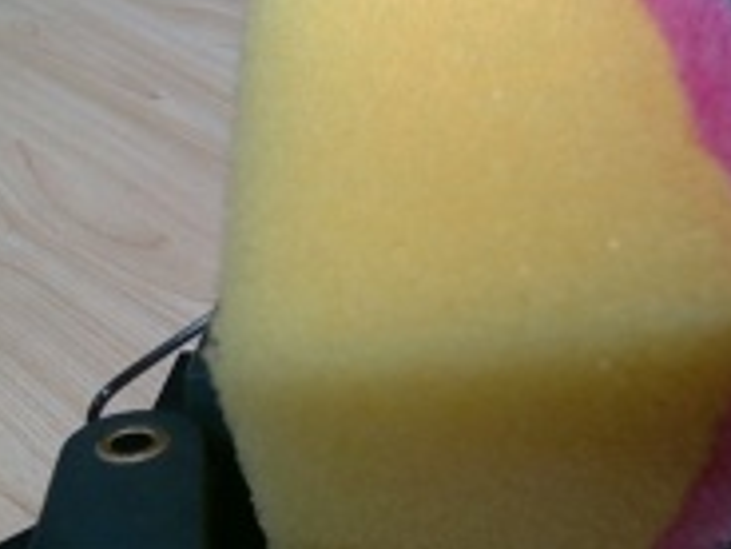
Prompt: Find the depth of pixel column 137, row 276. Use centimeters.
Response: 31.6 centimeters

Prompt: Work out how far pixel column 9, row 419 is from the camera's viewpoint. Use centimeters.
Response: 27.7 centimeters

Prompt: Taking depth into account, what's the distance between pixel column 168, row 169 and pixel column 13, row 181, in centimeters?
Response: 6.5 centimeters

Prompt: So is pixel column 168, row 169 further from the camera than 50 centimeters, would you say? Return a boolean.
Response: False

